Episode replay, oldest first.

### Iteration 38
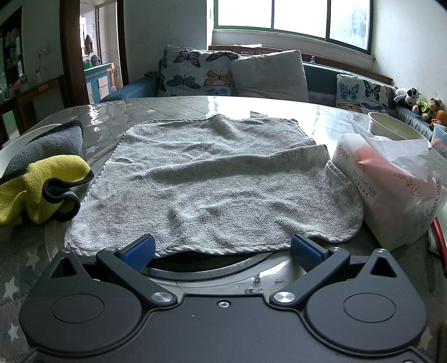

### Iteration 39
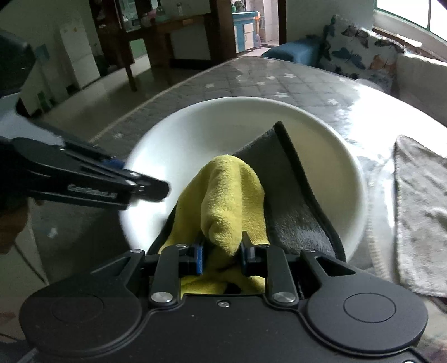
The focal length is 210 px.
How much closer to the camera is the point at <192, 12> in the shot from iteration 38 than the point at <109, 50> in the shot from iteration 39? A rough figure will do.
126 centimeters
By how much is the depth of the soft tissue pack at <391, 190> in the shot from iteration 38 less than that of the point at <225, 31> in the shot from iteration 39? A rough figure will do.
178 centimeters
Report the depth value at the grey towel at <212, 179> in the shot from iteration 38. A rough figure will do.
21 centimeters
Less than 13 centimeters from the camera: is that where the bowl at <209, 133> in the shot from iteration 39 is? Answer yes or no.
No
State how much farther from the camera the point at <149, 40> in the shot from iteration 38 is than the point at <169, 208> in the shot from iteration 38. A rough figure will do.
132 centimeters
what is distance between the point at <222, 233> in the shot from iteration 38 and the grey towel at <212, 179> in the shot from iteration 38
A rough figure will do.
7 centimeters
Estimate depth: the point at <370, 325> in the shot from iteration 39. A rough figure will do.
3 centimeters
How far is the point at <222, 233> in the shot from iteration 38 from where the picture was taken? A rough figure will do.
15 centimeters
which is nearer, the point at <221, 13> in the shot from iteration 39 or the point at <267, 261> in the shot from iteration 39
The point at <267, 261> in the shot from iteration 39
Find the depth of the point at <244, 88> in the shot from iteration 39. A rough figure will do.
43 centimeters
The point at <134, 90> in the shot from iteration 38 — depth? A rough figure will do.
121 centimeters
